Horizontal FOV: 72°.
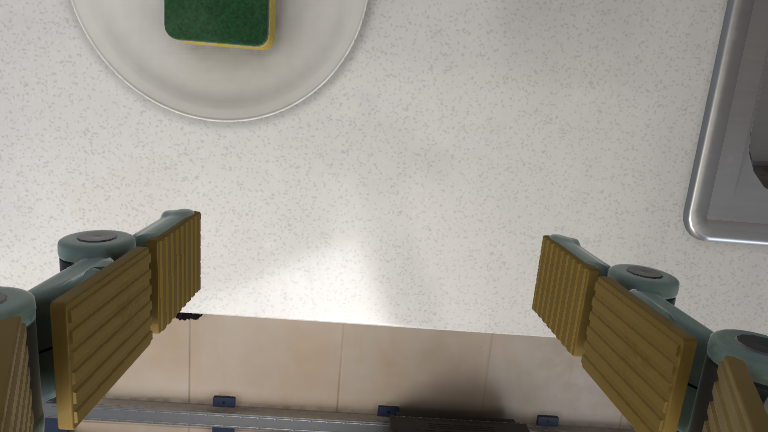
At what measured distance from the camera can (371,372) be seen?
4.674ft

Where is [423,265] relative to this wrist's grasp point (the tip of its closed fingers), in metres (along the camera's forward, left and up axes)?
(0.212, -0.035, -0.017)

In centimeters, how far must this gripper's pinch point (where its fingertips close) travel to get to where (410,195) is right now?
20.5

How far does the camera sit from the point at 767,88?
55.9 cm

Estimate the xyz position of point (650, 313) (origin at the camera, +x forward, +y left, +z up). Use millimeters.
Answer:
(138, -70, -26)

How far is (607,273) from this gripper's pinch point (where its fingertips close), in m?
0.082

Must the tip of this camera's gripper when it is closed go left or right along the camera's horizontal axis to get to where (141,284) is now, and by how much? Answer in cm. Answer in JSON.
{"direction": "left", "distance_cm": 6.6}

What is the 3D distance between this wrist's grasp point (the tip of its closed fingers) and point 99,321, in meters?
0.095

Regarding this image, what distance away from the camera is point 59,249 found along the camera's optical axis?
152 mm

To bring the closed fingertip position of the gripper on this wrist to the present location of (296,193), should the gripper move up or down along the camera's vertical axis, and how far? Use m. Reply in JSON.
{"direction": "up", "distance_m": 0.039}

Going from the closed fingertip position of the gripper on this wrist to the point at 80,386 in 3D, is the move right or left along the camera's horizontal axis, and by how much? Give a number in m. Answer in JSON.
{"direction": "left", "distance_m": 0.067}

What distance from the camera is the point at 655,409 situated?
133 millimetres

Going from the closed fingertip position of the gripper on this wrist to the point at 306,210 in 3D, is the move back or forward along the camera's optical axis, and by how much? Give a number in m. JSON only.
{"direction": "forward", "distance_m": 0.200}

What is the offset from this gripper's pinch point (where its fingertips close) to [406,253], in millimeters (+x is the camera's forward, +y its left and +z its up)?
(210, -22, -8)

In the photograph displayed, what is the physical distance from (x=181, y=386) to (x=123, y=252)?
1.417 m

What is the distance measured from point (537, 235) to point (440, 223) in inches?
3.02

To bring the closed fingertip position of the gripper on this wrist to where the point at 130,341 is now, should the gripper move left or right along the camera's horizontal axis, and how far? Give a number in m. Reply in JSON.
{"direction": "left", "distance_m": 0.067}

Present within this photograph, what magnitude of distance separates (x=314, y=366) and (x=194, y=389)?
331mm

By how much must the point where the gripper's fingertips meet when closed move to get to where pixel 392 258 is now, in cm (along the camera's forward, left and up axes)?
(21.0, -1.1, -1.2)

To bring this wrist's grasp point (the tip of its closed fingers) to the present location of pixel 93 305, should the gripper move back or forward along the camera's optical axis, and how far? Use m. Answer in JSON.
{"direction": "back", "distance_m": 0.073}
